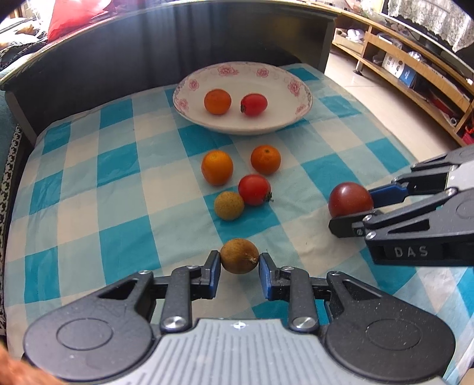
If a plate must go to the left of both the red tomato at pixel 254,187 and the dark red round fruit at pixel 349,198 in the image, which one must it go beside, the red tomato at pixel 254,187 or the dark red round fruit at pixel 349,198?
the red tomato

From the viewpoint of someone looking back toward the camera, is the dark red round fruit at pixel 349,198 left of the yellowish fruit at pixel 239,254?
yes

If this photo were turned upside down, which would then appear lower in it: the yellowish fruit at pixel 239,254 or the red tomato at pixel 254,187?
the red tomato

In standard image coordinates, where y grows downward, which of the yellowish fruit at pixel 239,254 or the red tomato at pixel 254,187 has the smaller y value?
the red tomato

